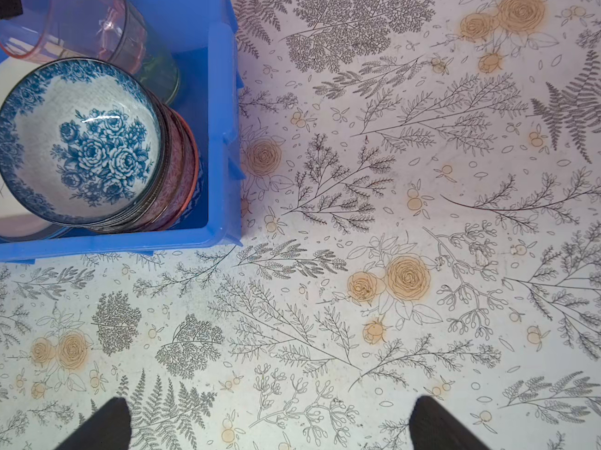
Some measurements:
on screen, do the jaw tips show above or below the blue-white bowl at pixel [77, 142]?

below

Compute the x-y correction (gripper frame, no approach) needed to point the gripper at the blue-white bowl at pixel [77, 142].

left by 6.3 inches; up by 1.5 inches

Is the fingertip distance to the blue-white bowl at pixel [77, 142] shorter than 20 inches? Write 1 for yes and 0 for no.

1

